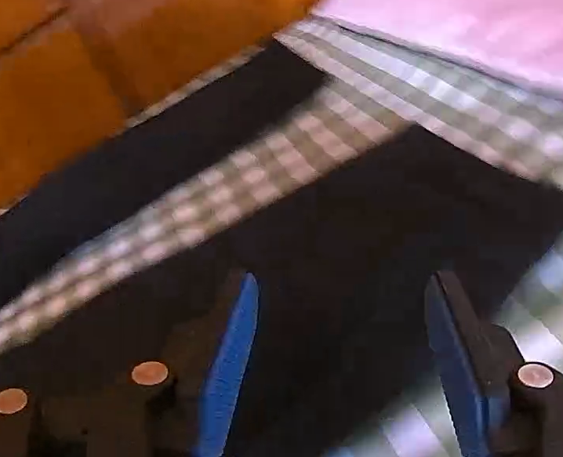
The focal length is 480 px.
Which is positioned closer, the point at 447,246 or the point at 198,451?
the point at 198,451

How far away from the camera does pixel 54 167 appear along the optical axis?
557mm

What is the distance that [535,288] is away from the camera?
177mm

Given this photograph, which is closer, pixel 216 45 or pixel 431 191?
pixel 431 191

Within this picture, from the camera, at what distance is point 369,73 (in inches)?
14.65

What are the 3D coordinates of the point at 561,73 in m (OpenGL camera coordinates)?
(0.153, 0.081, -0.223)

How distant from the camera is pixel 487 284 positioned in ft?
0.62

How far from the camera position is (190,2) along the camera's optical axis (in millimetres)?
514

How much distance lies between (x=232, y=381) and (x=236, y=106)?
12.34 inches

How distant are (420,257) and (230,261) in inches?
4.25

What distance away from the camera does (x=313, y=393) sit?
18.9 cm

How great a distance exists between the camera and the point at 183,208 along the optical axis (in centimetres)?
34.6

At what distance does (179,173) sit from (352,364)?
0.23 m

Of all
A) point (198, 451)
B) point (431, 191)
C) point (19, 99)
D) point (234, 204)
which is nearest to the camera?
point (198, 451)

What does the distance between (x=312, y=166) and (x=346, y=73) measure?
0.391 ft

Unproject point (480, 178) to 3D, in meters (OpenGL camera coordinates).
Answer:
(0.101, 0.024, -0.232)

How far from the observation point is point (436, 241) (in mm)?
217

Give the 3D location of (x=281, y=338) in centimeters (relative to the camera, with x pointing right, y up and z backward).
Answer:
(0.0, -5.0, -21.7)

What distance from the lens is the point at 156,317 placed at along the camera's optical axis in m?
0.27

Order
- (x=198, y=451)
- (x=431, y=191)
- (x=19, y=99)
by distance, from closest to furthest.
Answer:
(x=198, y=451) < (x=431, y=191) < (x=19, y=99)

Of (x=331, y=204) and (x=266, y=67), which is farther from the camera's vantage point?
(x=266, y=67)

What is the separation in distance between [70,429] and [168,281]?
0.690ft

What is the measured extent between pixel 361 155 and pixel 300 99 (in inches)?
4.35
